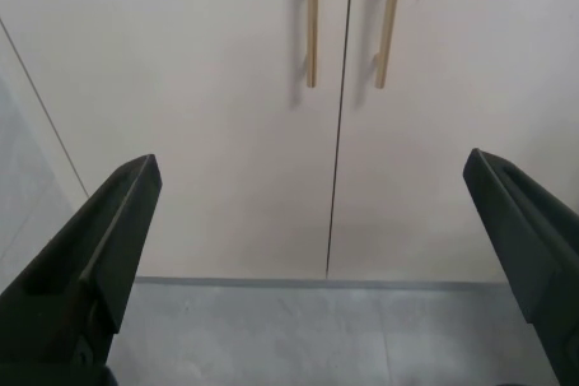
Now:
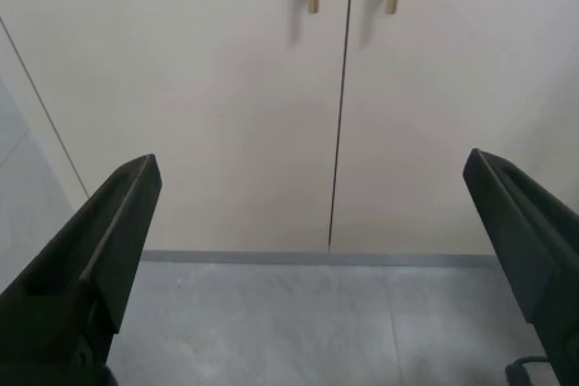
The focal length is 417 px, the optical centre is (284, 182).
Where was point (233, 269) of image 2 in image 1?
[237, 291]
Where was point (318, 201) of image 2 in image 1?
[317, 237]
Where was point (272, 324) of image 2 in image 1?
[274, 345]
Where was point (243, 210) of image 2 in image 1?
[247, 244]
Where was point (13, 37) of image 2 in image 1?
[43, 101]
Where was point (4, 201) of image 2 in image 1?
[31, 242]
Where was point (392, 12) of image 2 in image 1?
[382, 83]
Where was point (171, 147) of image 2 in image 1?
[182, 191]
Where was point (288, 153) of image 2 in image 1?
[289, 196]
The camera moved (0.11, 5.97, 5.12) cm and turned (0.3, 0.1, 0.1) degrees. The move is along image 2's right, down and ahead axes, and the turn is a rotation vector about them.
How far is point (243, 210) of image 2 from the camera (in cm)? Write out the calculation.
Match in image 1: (247, 244)
Lens distortion: small
With the camera's turn undone = (247, 244) rotated by (-0.3, -0.1, -0.1) degrees = (246, 246)
Parallax in y = 246 - 210 = 36 px
Pixels from centre = 246 - 182 = 64 px
Depth = (focal length × move down - pixels from centre × move ahead) / parallax = (417 × 5.97 - 64 × 5.12) / 36 = (2489.49 - 327.68) / 36 = 2161.81 / 36 = 60.1 cm
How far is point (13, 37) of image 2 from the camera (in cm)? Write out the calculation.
Match in image 1: (43, 101)
Lens distortion: small
With the camera's turn undone = (43, 101) rotated by (-0.3, -0.1, -0.1) degrees = (42, 104)
Parallax in y = 104 - 37 = 67 px
Pixels from centre = 104 - 182 = -78 px
Depth = (focal length × move down - pixels from centre × move ahead) / parallax = (417 × 5.97 - (-78) × 5.12) / 67 = (2489.49 - (-399.36)) / 67 = 2888.85 / 67 = 43.1 cm
